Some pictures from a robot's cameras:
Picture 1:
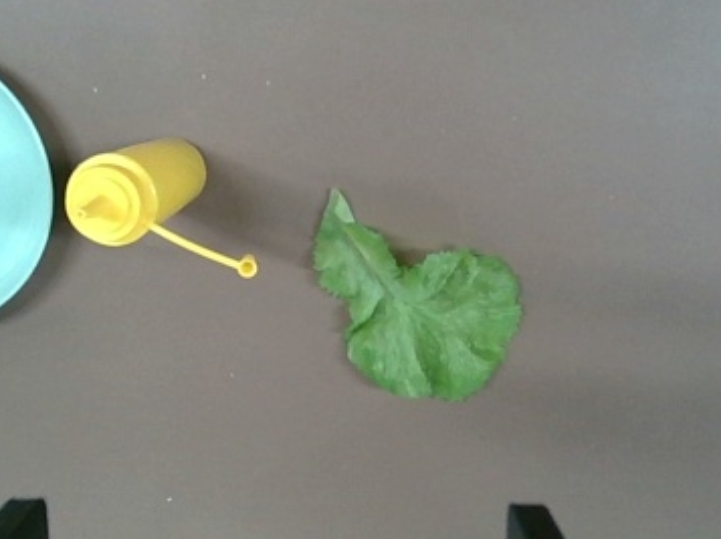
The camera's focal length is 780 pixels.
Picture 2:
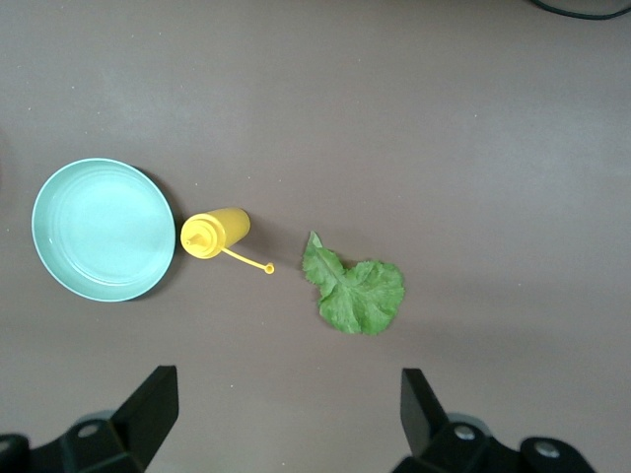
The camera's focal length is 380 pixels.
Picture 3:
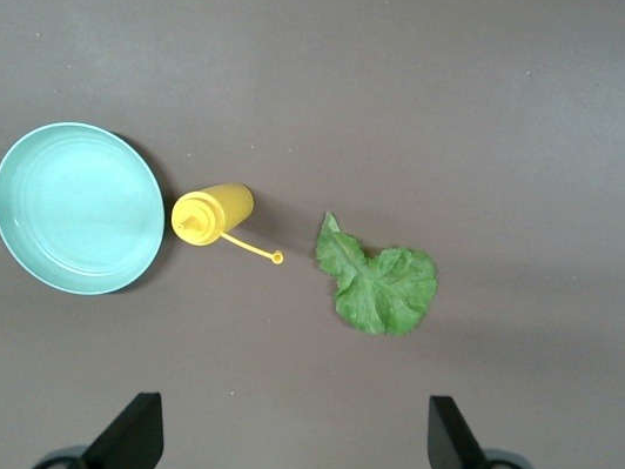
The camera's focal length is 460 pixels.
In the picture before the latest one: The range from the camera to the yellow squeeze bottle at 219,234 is 40 cm.
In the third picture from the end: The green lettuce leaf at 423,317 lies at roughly 54 cm from the camera.
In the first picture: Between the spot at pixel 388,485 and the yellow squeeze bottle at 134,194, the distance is 31 cm.
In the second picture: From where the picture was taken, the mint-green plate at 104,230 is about 54 cm away.
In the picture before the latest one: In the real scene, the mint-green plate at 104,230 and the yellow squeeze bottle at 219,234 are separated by 25 cm, point to point.
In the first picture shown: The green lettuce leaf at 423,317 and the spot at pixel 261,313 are 11 cm apart.
